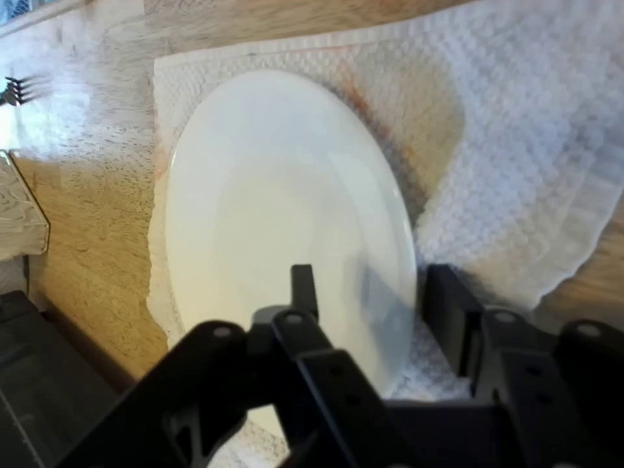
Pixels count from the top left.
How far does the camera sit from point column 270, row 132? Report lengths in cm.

~21.4 cm

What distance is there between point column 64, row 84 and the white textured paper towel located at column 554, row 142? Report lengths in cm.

~41.4 cm

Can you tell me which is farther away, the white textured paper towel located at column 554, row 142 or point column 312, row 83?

point column 312, row 83

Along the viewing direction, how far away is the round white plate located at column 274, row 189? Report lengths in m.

~0.219 m

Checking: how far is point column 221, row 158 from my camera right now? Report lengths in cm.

~24.2 cm

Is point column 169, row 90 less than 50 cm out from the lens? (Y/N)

Y

